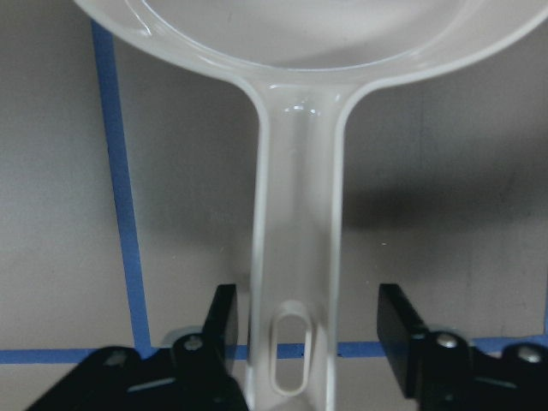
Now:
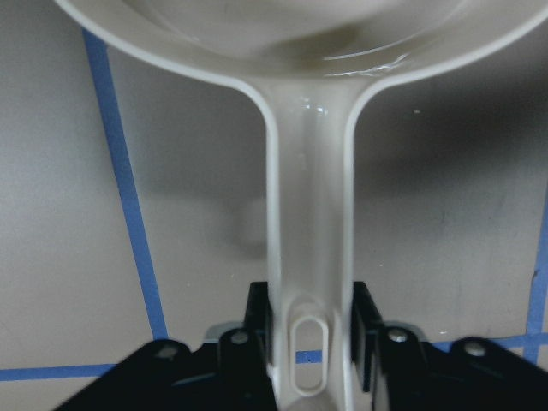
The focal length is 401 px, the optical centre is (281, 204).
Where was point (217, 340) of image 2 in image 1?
on the gripper
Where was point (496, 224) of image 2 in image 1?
[506, 204]
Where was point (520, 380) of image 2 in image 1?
on the gripper
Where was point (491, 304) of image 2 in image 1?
[505, 297]
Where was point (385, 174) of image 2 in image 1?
[387, 145]
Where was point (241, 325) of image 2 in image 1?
on the gripper
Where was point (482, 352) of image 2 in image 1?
on the gripper
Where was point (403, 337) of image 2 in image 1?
on the gripper
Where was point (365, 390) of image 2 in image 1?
on the gripper
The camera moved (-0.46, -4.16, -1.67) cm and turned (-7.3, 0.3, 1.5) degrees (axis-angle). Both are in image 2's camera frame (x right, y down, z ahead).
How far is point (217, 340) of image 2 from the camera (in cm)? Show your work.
Match in image 1: it moves with the camera, so can't triangulate
Estimated depth ≈ 11.4 cm
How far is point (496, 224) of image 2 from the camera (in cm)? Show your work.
Match in image 1: (506, 204)
Lens distortion: small
Without the rotation = (506, 204) rotated by (7.3, -0.3, -1.5) degrees = (505, 147)
Disparity in y = 147 - 224 = -77 px
Pixels from centre = 147 - 204 = -57 px
Depth = (focal length · move down - pixels from centre · move ahead) / disparity = (401 · (-4.16) - (-57) · (-1.67)) / (-77) = (-1668.16 - 95.19) / (-77) = -1763.35 / (-77) = 22.9 cm
